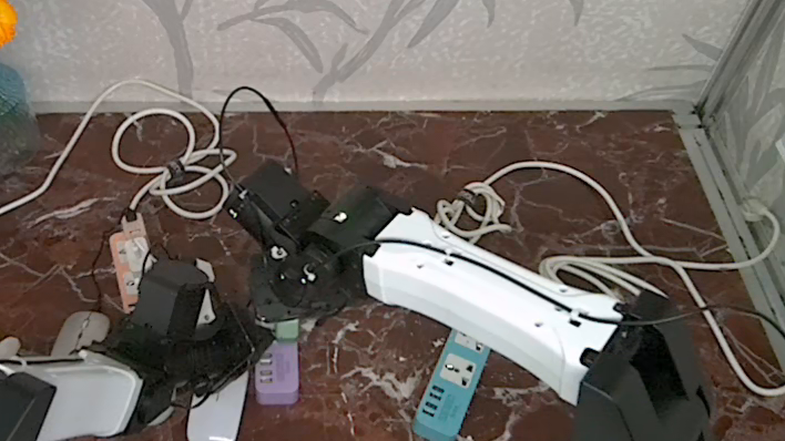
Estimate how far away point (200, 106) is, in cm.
121.1
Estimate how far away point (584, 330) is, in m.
0.528
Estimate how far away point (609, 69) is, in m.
1.235
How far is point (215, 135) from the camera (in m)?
1.199
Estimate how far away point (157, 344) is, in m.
0.755
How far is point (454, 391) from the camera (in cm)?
91.5
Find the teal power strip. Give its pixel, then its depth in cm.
(441, 417), 89.5 cm
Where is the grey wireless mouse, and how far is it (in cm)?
(79, 326), 97.5 cm
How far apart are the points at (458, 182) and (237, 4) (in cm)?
39.5
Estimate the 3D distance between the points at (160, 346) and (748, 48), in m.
0.931
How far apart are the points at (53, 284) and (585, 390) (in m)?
0.729
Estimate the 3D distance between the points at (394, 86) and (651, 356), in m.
0.751
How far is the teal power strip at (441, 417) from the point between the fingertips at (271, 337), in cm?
21.0
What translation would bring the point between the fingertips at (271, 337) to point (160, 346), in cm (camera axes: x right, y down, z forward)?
-9.9, -2.9, -19.2
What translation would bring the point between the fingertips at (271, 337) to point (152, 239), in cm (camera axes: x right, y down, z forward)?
-15.8, -10.4, 12.4
